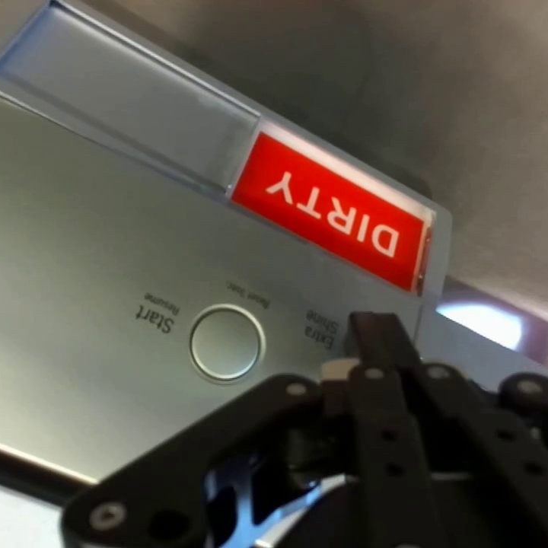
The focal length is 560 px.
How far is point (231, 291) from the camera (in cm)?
17.1
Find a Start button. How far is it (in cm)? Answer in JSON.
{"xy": [225, 343], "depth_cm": 16.5}
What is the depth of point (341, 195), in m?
0.213
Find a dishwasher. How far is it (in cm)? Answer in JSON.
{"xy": [14, 243], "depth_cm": 15.5}
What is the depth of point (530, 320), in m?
0.236
